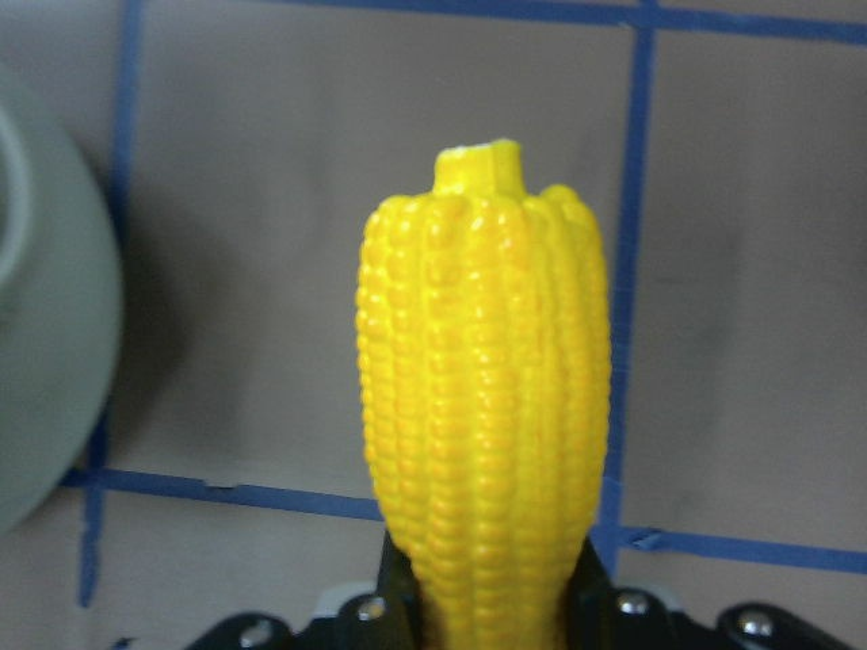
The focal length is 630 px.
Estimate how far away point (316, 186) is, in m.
0.295
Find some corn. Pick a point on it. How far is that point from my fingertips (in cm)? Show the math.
Where the fingertips would meet: at (483, 553), depth ~ 16.0 cm
Corn: at (482, 314), depth ~ 10.3 cm
Ahead = object depth - fingertip depth = 10.3 - 16.0 = -5.7 cm
Right of the fingertips ~ -0.4 cm
Down from the fingertips ~ -6.0 cm
Distance = sqrt(ahead**2 + right**2 + down**2) = sqrt((-5.7)**2 + (-0.4)**2 + (-6.0)**2) = 8.3 cm
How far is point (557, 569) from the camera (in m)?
0.116
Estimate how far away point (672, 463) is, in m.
0.288
